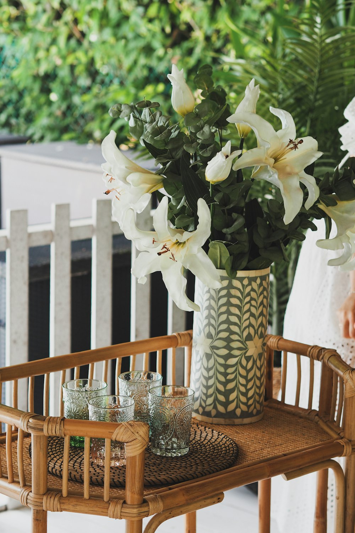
Input: I'm curious how wide the embossed glass tumbler at (170, 419) is. [m]
Output: 0.06 m
Input: Length of the green and white patterned vase at (230, 348) (longest side)? [m]
Output: 0.24 m
Input: which is bigger between the woven rattan tray at (155, 466) and the white lily flower at (281, 159)
Output: the woven rattan tray
Input: Before I do anything, I need to know how wide the green and white patterned vase at (230, 348) is. [m]
Output: 0.11 m
